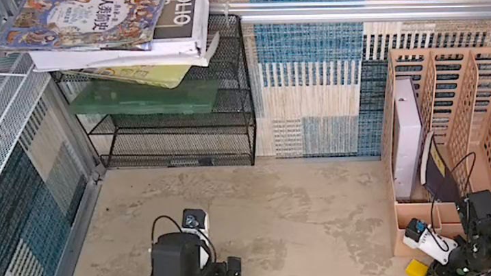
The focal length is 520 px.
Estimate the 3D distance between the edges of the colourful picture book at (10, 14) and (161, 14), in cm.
23.8
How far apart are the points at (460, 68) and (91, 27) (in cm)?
70.1
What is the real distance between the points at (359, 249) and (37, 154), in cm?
67.6
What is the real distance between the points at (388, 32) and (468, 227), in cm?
42.5
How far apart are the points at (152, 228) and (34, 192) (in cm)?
48.6
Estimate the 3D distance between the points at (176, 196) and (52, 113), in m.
0.305
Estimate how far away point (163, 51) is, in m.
0.809
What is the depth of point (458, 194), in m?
1.153
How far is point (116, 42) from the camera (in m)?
0.773
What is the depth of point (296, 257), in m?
1.058
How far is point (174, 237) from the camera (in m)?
0.720
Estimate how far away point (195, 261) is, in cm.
71.3
